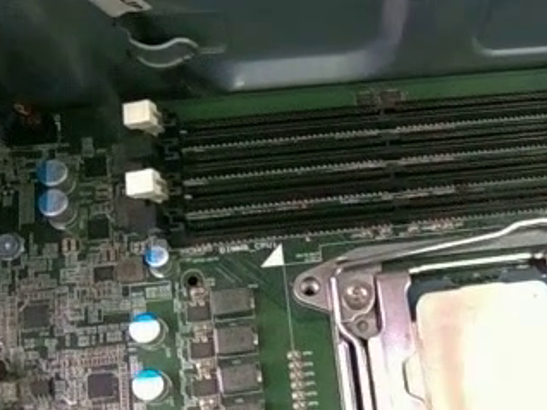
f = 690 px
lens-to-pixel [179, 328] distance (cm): 18.9
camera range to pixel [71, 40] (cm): 18.6
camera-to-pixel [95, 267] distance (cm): 19.5
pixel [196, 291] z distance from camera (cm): 19.2
